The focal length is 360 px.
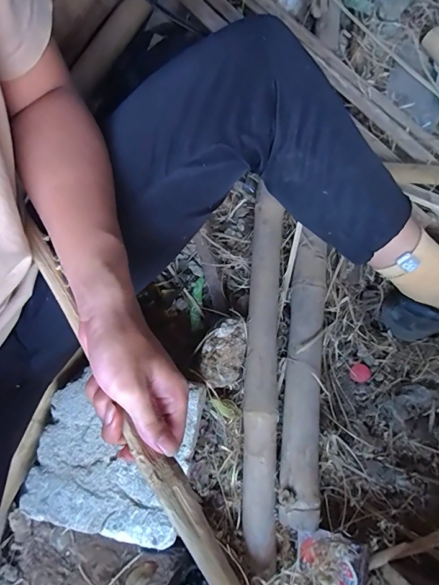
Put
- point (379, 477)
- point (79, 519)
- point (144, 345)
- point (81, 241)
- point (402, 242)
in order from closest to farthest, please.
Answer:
point (144, 345) → point (81, 241) → point (79, 519) → point (402, 242) → point (379, 477)

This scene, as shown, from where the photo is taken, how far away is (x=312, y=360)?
0.533 metres

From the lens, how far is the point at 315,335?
549mm

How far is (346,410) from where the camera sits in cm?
58.4

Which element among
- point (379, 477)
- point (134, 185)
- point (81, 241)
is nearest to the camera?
point (81, 241)

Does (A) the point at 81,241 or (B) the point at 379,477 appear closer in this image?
(A) the point at 81,241

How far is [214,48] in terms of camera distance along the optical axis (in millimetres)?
360

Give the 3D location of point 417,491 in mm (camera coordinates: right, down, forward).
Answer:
(289, 290, 536)

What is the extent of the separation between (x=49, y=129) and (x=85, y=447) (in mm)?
370

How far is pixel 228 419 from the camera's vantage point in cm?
54.7

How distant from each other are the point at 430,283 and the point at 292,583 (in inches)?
16.98

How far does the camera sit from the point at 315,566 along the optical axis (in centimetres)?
47.7

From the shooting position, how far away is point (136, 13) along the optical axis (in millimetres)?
683

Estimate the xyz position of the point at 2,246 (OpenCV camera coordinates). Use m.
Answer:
(-0.177, -0.038, 0.295)

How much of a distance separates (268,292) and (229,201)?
19.4cm

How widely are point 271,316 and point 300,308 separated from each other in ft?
0.159

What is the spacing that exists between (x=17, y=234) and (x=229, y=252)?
0.377 m

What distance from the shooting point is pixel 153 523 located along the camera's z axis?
0.436 meters

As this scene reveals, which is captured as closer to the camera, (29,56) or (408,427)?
(29,56)

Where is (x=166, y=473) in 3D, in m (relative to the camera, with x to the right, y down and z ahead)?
(-0.038, 0.130, 0.264)

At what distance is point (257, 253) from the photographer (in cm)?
59.0

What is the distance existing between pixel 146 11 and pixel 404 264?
0.659m

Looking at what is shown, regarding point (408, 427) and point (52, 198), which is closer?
point (52, 198)
